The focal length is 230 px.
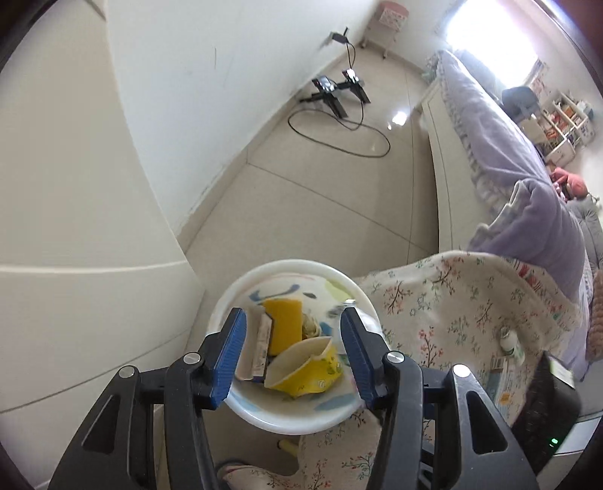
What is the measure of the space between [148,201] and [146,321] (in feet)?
0.473

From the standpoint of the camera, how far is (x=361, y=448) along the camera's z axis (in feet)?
0.588

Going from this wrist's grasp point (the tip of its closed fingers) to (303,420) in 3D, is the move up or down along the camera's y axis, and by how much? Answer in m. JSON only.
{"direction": "down", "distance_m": 0.142}

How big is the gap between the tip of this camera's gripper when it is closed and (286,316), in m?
0.188

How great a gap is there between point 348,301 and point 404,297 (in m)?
0.087

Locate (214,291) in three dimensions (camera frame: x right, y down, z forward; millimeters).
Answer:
(-190, 89, 519)

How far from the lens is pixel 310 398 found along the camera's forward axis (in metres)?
0.253

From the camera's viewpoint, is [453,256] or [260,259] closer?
[453,256]

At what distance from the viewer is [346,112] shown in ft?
3.063

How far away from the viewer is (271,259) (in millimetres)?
584

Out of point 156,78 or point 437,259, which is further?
point 437,259

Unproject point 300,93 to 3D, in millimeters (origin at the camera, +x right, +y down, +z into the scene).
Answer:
(22, -702, 838)

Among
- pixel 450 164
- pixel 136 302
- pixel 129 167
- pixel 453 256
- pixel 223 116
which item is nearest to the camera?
pixel 129 167

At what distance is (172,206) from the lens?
403 mm

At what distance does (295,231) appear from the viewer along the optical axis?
2.066 feet

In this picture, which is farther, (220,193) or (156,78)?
(220,193)

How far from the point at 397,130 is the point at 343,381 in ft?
3.874

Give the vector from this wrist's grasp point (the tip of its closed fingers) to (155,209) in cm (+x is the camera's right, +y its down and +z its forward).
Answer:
(-12.8, -7.6, 5.2)

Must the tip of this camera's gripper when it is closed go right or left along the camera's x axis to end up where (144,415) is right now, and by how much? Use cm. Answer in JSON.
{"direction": "left", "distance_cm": 5.0}

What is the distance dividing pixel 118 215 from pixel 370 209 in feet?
2.354

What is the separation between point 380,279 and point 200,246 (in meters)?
0.429

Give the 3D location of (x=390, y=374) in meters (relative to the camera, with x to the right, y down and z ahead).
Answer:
(0.033, 0.041, 0.067)

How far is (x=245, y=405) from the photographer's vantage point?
0.196 m

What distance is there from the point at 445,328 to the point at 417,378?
25.6 cm

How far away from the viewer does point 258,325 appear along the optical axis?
0.295m

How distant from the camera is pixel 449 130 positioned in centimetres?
77.5

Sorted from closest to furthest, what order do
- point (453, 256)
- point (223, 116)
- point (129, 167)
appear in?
point (129, 167), point (453, 256), point (223, 116)
